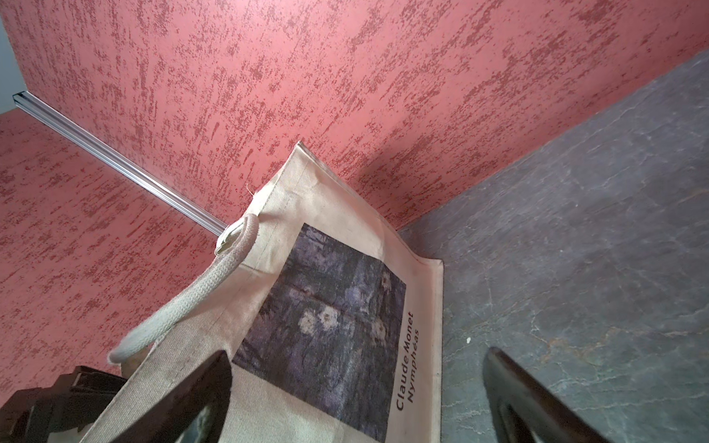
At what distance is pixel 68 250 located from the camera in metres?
0.642

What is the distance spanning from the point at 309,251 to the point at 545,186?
346 mm

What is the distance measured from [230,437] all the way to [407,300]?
9.38 inches

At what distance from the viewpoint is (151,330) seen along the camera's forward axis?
8.10 inches

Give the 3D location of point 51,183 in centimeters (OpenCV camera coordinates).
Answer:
(-80.0, -9.4, 67.1)

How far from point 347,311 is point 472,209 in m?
0.307

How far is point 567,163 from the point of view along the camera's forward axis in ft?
1.201

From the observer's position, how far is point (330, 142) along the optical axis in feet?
1.781

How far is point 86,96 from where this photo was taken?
2.078 feet

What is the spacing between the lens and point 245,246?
0.234 meters

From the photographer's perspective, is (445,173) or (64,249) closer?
(445,173)

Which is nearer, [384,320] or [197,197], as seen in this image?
[384,320]

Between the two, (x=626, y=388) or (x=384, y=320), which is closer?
(x=626, y=388)

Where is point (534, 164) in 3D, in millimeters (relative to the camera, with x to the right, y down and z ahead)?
(287, -84, 412)

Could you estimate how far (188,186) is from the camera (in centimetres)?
78.7

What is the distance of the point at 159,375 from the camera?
0.187 m

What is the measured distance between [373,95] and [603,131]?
0.335 meters
